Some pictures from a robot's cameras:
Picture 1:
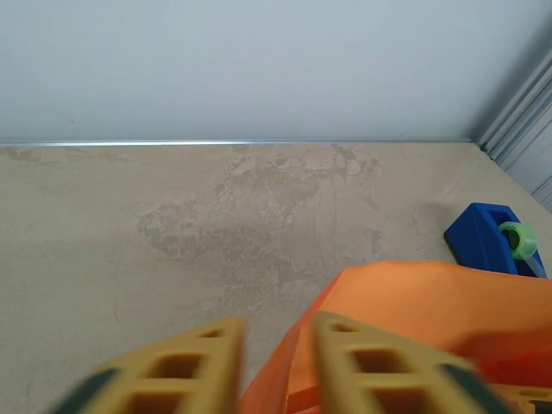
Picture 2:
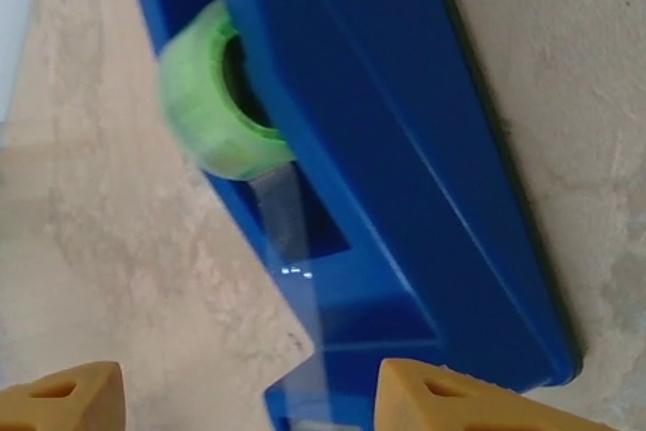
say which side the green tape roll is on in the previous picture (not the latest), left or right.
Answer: Right.
